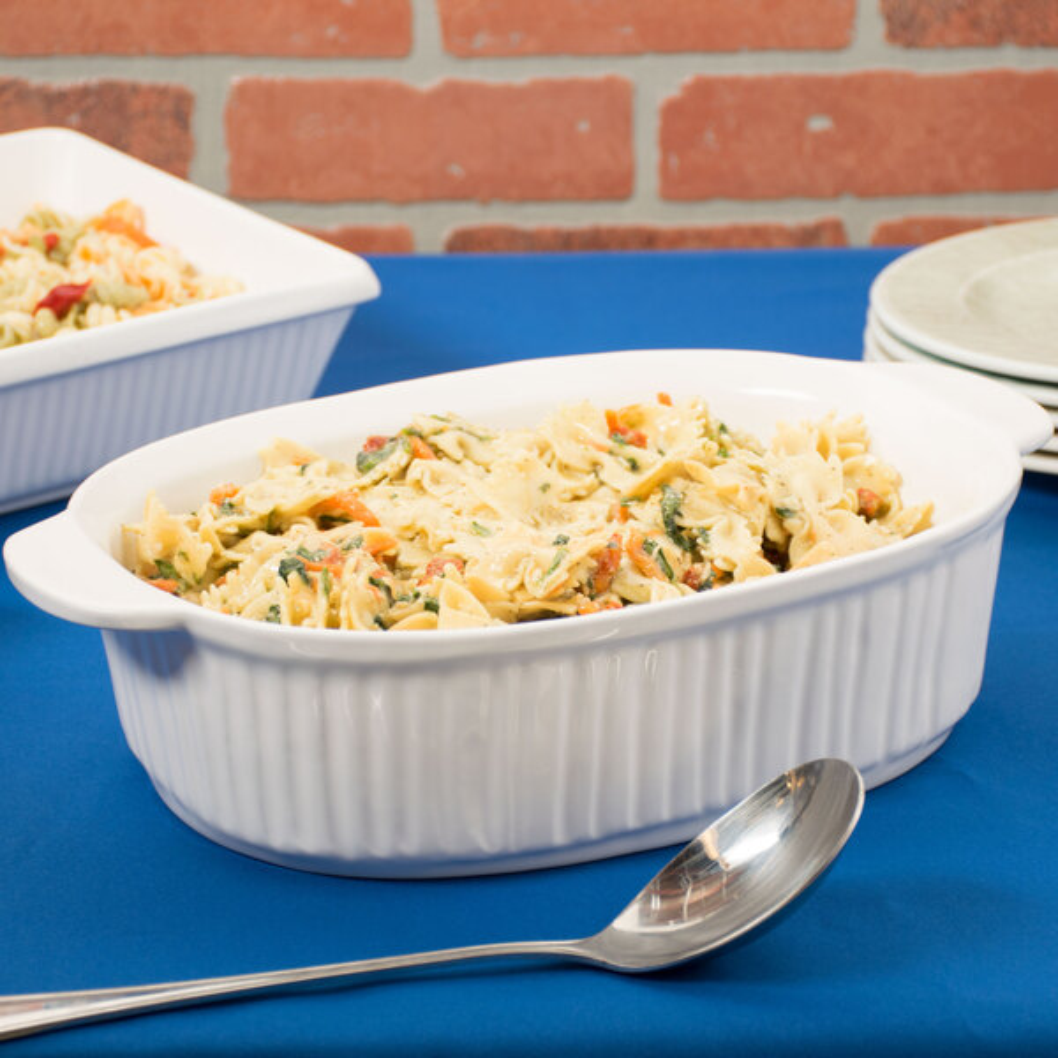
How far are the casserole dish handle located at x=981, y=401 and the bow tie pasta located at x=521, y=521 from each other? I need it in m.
0.154
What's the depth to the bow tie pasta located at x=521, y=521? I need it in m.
0.767
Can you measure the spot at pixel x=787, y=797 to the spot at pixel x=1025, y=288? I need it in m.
0.373
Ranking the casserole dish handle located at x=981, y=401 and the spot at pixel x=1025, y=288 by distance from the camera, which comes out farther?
spot at pixel x=1025, y=288
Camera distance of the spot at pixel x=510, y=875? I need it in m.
0.690
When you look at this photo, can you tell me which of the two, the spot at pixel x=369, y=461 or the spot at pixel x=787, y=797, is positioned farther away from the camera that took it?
spot at pixel x=369, y=461
